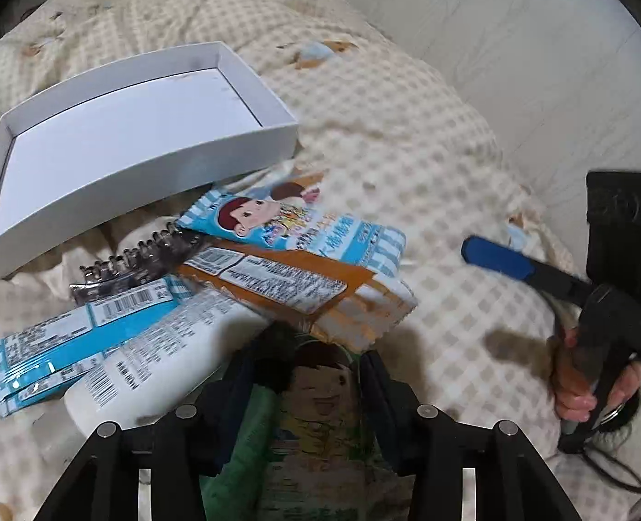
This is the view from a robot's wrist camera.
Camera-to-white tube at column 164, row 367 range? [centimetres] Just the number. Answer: 9.3
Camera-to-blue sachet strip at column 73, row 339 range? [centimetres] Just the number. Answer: 9.5
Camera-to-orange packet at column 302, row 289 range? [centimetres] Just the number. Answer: 10.1
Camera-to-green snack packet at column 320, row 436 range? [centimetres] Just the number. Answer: 8.8
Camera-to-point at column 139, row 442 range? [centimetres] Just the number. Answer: 5.6
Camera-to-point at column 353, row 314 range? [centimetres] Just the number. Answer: 8.5
